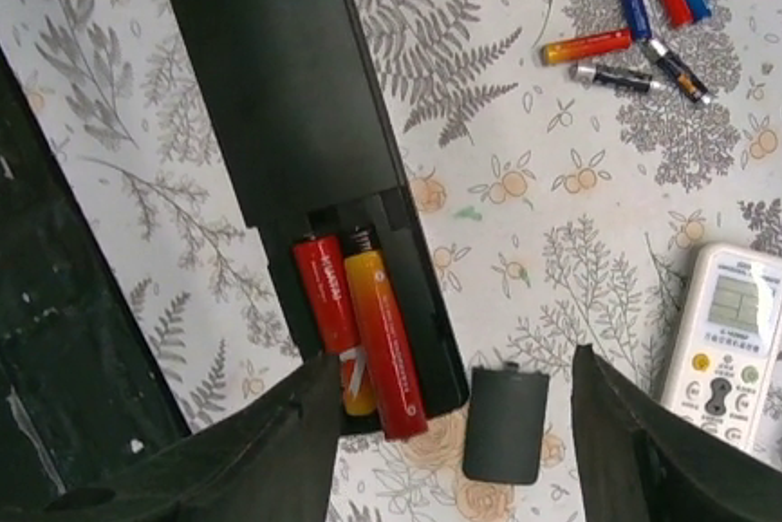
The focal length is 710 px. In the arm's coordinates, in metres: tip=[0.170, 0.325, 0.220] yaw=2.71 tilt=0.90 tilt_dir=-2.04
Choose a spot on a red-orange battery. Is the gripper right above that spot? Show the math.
Red-orange battery: pixel (320, 255)
Going straight down, the gripper lands at: (454, 361)
Error right in the picture ≈ -0.030 m
Error up in the picture ≈ 0.025 m
Picture right, in the arm's axes = (cos(yaw), sin(yaw)) = (cos(2.71), sin(2.71)) = (-0.908, 0.418)
Picture up, in the arm's axes = (-sin(yaw), cos(yaw)) = (-0.418, -0.908)
Move = error right × picture right + error up × picture up = -0.030 × (-0.908, 0.418) + 0.025 × (-0.418, -0.908) = (0.017, -0.035) m
Goal = tip + move = (0.170, 0.325) + (0.017, -0.035) = (0.187, 0.290) m
Distance to move = √(0.017² + (-0.035)²) = 0.039 m
Lined up (within 0.02 m)? 0.039 ≥ 0.02, so no
